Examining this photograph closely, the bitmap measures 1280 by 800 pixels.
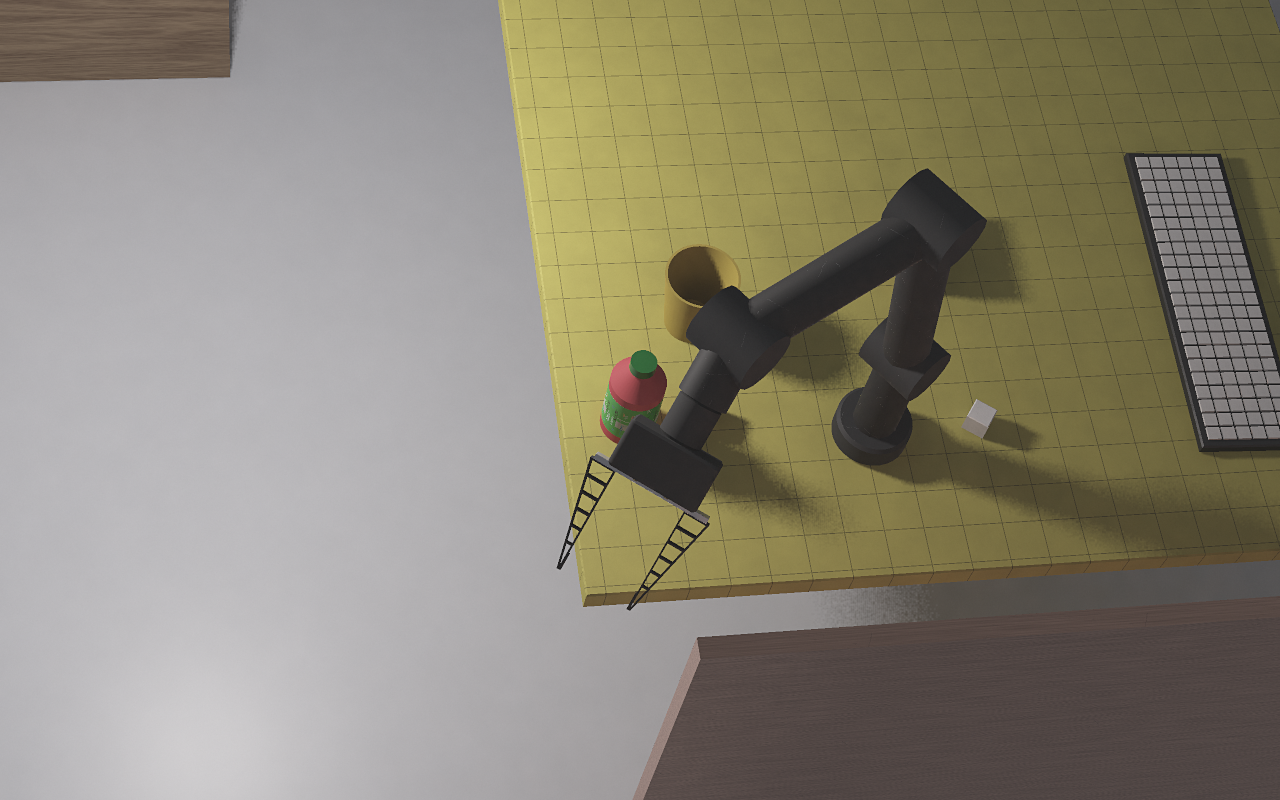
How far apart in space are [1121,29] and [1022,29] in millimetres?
139

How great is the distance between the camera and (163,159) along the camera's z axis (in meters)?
3.50

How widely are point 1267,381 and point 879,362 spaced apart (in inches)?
22.37

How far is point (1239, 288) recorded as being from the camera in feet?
9.18

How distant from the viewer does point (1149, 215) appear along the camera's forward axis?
2841 millimetres

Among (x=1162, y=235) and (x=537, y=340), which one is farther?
(x=537, y=340)

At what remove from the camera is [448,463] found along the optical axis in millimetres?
3298

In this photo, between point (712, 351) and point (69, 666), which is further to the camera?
point (69, 666)

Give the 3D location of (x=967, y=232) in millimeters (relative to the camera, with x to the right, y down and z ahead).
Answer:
(311, -159, 2134)

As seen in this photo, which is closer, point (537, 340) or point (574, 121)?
point (574, 121)

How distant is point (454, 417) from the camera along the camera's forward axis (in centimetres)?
333.9

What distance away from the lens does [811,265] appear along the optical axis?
2.16 metres

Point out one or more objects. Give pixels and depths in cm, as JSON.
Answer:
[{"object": "block", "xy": [979, 418], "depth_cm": 263.1}, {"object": "keyboard", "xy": [1209, 299], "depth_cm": 278.3}]

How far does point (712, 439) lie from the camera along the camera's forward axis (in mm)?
2597

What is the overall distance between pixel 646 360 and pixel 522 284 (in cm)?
102.3

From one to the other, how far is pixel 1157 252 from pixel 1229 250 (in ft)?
0.32

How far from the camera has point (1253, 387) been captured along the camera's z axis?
2.73 metres

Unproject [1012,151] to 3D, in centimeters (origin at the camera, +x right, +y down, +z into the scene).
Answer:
(47.7, -31.8, 288.0)
